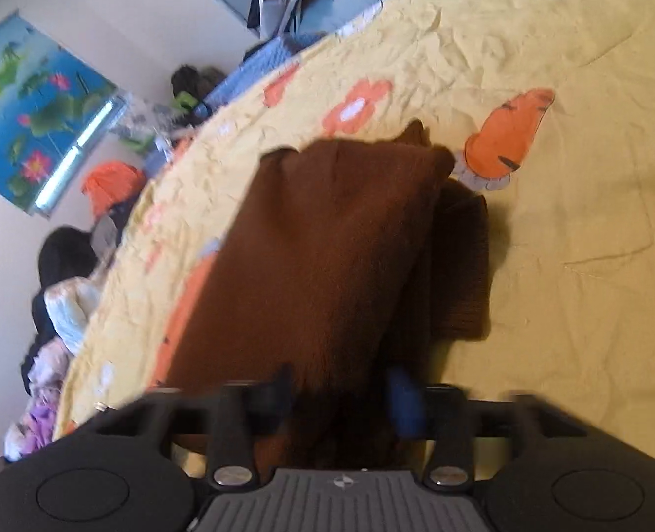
What depth does the camera see pixel (492, 7) at?

approx. 11.3 inches

Estimate the camera's range to pixel (224, 13).

approx. 86.6 inches

Give the depth of pixel (54, 335) relative to the camera.

approx. 39.3 inches

Range to pixel (444, 310)?

approx. 6.2 inches

How far back from the lens is pixel (294, 70)?

approx. 24.4 inches

Checking: how far is pixel (44, 190) from my camera right now?

approx. 74.1 inches

